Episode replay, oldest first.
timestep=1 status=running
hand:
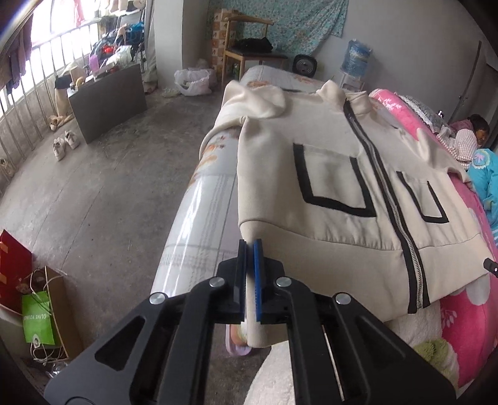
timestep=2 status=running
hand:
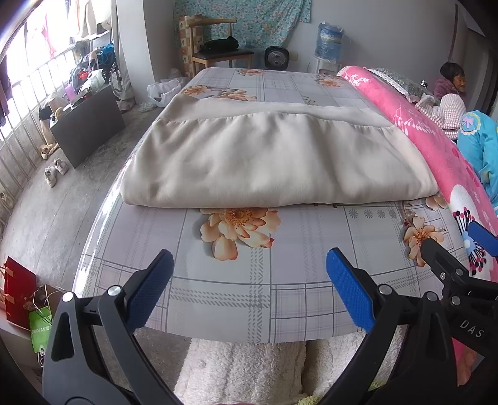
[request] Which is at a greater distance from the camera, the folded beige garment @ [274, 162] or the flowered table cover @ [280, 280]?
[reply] folded beige garment
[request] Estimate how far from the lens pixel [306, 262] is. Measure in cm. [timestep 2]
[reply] 19.0
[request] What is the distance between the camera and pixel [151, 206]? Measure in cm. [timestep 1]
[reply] 74.2
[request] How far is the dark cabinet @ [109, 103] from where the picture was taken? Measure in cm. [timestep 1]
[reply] 91.2
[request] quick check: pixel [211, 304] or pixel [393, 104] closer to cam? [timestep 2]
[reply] pixel [211, 304]
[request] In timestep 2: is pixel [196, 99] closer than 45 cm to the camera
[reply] Yep
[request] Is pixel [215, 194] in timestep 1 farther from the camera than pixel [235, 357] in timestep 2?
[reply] Yep
